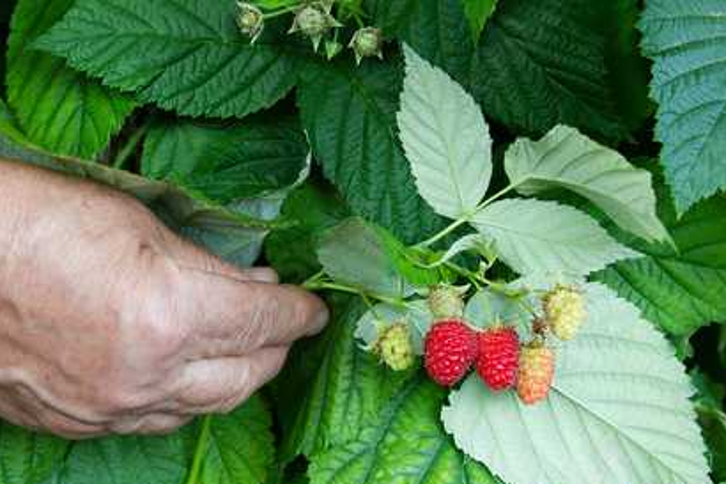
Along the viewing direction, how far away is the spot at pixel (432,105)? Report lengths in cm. 33.2 cm
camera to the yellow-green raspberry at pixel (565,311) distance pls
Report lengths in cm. 32.0 cm
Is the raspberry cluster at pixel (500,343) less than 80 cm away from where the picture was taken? Yes
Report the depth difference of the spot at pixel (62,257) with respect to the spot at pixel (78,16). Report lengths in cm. -5.8 cm
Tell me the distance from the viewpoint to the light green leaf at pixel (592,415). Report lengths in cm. 35.8 cm
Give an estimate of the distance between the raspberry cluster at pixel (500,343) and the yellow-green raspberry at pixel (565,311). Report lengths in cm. 2.3 cm
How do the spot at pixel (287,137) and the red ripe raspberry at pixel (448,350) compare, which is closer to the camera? The red ripe raspberry at pixel (448,350)
